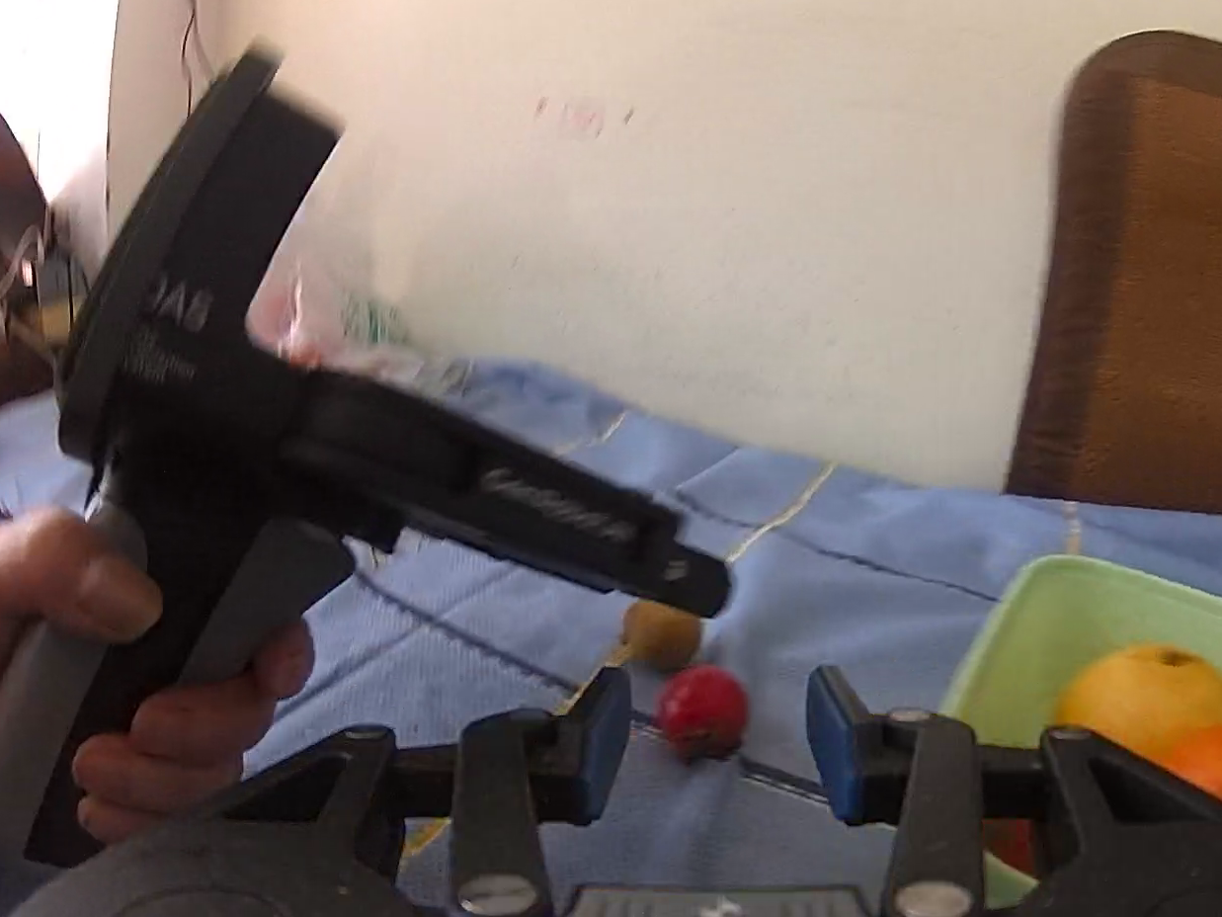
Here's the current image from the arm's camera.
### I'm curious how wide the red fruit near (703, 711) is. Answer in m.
0.028 metres

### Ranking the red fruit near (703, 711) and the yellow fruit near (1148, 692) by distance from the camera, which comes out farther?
the red fruit

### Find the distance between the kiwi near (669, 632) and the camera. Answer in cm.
25.0 centimetres

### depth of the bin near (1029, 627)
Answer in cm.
23.0 centimetres

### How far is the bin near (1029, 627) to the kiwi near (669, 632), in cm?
12.3 centimetres

